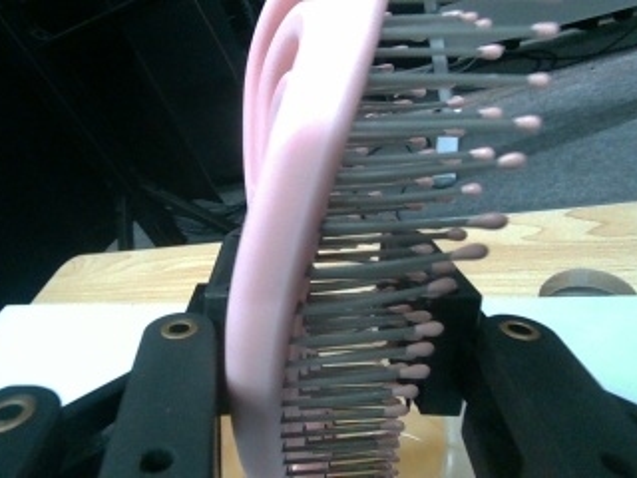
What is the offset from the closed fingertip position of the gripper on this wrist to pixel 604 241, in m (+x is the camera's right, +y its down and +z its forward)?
(0.191, -0.004, 0.192)

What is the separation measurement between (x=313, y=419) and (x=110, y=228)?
1541mm

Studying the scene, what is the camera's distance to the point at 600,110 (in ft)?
4.506

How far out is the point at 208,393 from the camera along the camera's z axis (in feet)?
0.194

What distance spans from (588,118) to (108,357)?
4.864 feet

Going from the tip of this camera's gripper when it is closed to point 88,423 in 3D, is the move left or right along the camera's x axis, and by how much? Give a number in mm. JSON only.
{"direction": "left", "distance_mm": 33}

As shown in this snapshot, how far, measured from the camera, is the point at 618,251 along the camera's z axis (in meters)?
0.296

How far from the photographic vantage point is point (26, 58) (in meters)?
1.087

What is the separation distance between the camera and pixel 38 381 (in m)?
0.350

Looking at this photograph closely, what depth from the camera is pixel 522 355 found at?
7.0 cm

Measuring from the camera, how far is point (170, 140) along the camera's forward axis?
4.544 feet

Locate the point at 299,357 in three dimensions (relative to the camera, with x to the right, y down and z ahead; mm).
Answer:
(-3, 20, 72)

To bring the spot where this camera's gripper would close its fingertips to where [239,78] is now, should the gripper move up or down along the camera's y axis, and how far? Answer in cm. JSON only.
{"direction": "up", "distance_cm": 48.0}

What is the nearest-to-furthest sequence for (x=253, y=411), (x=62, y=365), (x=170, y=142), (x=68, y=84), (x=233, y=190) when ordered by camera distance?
1. (x=253, y=411)
2. (x=62, y=365)
3. (x=68, y=84)
4. (x=170, y=142)
5. (x=233, y=190)

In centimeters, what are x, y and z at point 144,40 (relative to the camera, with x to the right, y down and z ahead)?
(-48.8, -55.6, 116.8)

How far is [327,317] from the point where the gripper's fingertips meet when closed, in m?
0.041

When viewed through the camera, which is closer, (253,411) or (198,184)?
(253,411)

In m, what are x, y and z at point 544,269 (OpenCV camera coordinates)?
(0.149, 0.021, 0.301)

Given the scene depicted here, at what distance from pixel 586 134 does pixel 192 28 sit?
116.2cm

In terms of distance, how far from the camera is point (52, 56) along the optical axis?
1149 millimetres

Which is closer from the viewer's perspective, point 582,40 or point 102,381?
point 102,381

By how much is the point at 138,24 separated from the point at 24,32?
0.298m

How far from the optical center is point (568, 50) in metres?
1.678

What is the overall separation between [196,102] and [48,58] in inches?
16.43

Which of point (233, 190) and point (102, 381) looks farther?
point (233, 190)

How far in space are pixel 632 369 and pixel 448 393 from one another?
0.625 feet

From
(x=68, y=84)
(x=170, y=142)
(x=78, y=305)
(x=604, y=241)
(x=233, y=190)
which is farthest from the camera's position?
(x=233, y=190)
